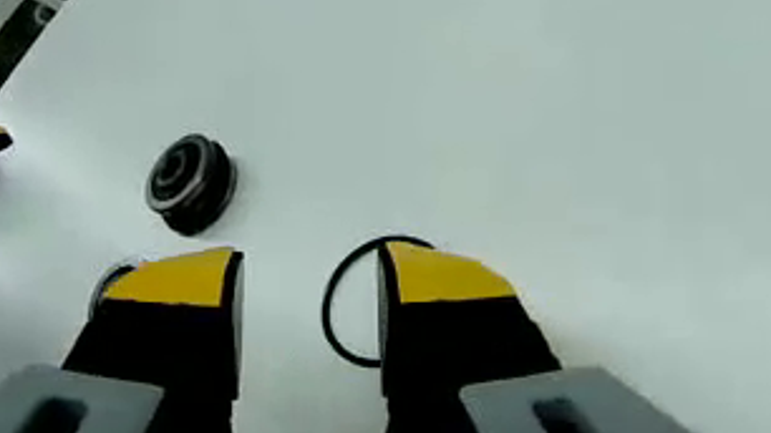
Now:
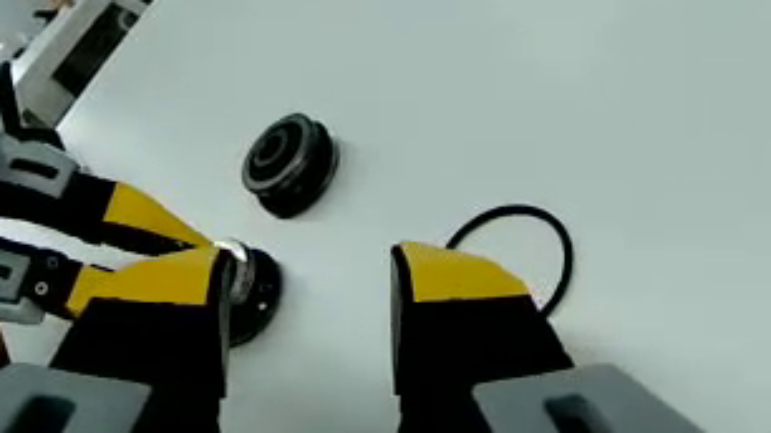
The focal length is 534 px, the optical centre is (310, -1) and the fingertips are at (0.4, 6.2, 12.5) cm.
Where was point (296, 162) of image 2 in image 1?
[195, 182]
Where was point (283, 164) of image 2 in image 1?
[183, 184]
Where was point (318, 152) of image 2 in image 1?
[216, 172]
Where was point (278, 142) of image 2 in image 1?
[178, 162]
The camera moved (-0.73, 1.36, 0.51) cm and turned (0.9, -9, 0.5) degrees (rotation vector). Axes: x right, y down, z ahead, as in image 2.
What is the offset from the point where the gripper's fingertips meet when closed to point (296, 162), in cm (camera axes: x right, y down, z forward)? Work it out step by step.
In image 1: (195, 182)
Lens distortion: too large to triangulate
Depth by eye ≈ 20.6 cm
Right of the camera ≈ -0.6 cm
Down from the camera ≈ 6.5 cm
From the fingertips = (right, down, depth) − fingertips = (-0.6, 6.5, 20.6) − (0.4, 6.2, 12.5) = (-1.0, 0.3, 8.1) cm
Would closing now pinch that exact spot? no
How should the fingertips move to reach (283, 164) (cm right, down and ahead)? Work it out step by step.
In image 1: (183, 184)
Lens distortion: too large to triangulate
Depth by eye ≈ 20.9 cm
Right of the camera ≈ -1.1 cm
Down from the camera ≈ 6.7 cm
From the fingertips = (right, down, depth) − fingertips = (-1.1, 6.7, 20.9) − (0.4, 6.2, 12.5) = (-1.5, 0.5, 8.4) cm
Would closing now pinch that exact spot? no
